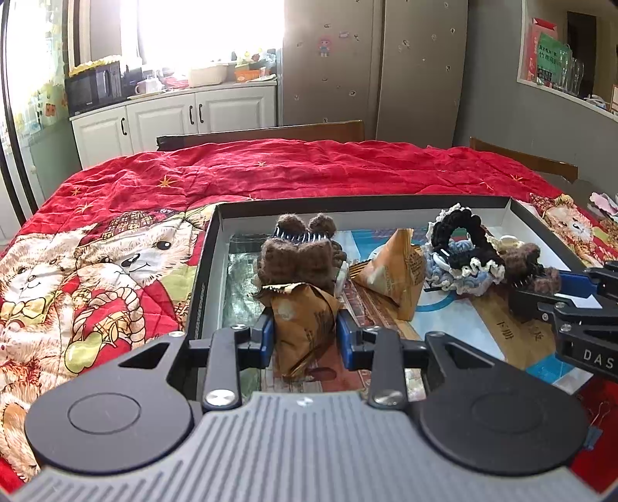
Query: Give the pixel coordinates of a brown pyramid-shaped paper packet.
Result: (x=303, y=320)
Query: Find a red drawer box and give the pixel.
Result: Not visible.
